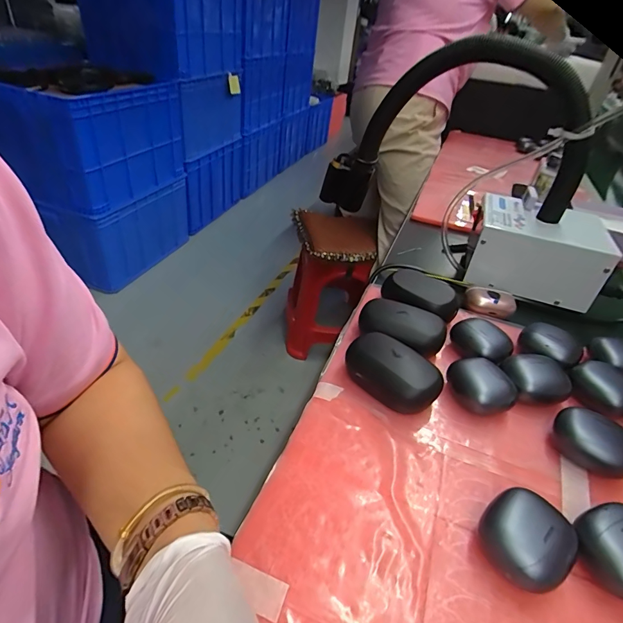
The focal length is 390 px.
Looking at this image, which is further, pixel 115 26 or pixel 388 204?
pixel 115 26

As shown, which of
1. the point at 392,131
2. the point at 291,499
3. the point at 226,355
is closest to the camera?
the point at 291,499

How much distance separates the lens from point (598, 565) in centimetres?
24.1

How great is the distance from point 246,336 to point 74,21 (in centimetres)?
160.9

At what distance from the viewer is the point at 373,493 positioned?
0.921 feet

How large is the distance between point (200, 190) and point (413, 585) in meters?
1.952

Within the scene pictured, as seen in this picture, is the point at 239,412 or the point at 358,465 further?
the point at 239,412

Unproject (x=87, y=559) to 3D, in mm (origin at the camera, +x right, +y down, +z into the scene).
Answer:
(-178, 196, 312)

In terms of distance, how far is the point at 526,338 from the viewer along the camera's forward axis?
41.0 centimetres

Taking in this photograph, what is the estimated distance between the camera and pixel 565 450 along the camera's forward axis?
0.314m

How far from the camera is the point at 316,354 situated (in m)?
1.367

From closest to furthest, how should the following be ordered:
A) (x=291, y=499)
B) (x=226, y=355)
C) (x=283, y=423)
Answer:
(x=291, y=499) → (x=283, y=423) → (x=226, y=355)

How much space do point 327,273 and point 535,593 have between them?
1.020m

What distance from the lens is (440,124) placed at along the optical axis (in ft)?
3.647

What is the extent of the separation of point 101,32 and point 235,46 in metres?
0.586

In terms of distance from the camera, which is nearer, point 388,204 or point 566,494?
point 566,494

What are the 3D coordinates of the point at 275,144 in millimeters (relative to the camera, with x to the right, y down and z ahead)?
(-229, -1072, 2532)

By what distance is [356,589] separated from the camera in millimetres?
234

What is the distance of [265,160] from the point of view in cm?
246.6

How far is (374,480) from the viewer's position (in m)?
0.292

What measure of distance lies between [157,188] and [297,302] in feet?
2.570

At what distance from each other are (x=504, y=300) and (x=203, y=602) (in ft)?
1.404

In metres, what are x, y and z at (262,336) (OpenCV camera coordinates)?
(-0.184, 0.093, 1.473)
